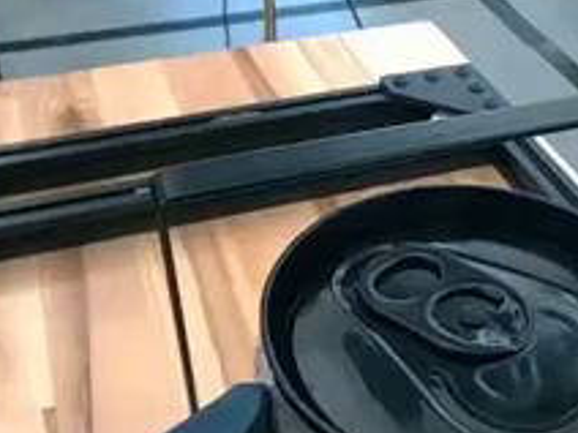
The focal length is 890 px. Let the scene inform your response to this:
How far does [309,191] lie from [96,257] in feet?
0.368

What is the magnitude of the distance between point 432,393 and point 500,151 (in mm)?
397

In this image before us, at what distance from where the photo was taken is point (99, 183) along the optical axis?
0.486 meters

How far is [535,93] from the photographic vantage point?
2233 millimetres

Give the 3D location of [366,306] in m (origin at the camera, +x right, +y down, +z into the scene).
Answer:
(0.010, 0.012, 0.115)

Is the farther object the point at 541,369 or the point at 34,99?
the point at 34,99

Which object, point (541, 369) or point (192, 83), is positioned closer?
point (541, 369)

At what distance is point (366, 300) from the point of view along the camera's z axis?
115 mm

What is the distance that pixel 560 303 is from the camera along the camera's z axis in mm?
116

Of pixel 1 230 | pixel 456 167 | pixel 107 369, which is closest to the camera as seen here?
pixel 107 369

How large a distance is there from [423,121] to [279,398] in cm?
42.6

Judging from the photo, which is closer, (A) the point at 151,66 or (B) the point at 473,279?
(B) the point at 473,279

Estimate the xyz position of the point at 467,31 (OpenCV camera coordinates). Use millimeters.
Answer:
(517, -530, 2531)

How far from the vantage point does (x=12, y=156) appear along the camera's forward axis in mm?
486

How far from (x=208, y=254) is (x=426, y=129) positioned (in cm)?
14.1

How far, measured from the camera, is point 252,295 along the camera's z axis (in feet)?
1.363

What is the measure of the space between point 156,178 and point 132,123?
0.174 feet

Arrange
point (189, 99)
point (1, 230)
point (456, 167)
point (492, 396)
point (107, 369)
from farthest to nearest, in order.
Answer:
1. point (189, 99)
2. point (456, 167)
3. point (1, 230)
4. point (107, 369)
5. point (492, 396)

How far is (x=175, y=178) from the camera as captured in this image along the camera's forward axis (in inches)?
18.52

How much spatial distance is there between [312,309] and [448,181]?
380 mm

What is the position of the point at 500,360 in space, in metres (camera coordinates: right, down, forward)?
(0.026, 0.018, 0.107)

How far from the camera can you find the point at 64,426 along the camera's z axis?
0.360 m

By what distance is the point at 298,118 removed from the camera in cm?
50.7
